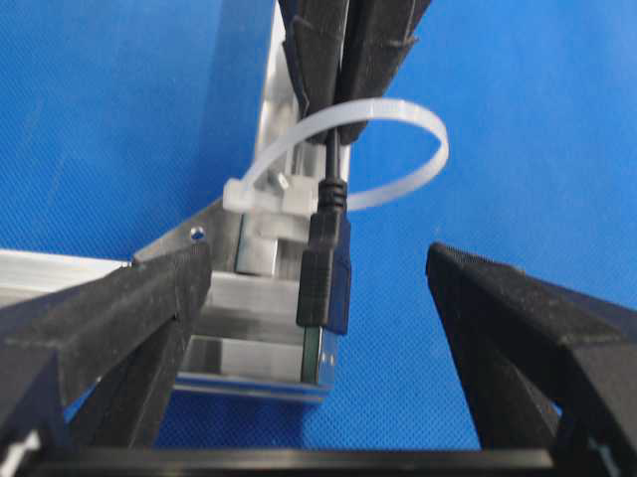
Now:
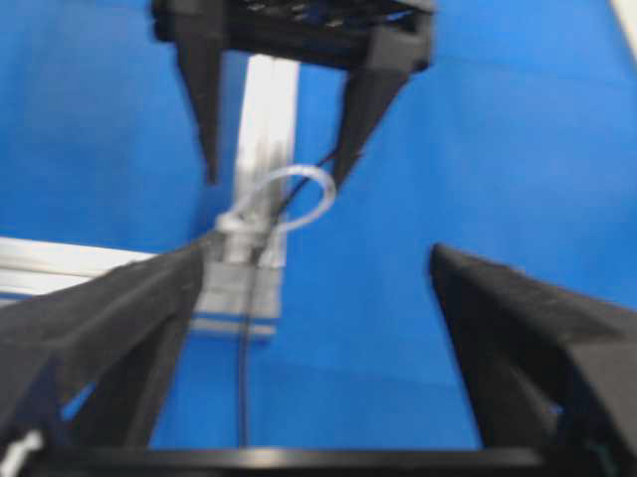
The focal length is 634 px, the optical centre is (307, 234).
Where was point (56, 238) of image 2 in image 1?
out of view
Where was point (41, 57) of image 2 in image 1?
out of view
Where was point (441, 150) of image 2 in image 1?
[615, 33]
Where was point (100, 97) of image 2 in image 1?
out of view
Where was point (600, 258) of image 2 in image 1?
out of view
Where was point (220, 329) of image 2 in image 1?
[231, 393]
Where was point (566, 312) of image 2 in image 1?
on the gripper
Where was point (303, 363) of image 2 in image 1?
[380, 446]
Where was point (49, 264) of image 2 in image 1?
out of view
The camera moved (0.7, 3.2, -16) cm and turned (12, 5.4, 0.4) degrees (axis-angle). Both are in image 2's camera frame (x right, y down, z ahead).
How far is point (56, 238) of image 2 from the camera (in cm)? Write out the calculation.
In image 1: out of view, so can't triangulate
Depth ~ 34.6 cm
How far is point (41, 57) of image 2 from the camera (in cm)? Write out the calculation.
In image 1: out of view, so can't triangulate
Depth ~ 42.8 cm
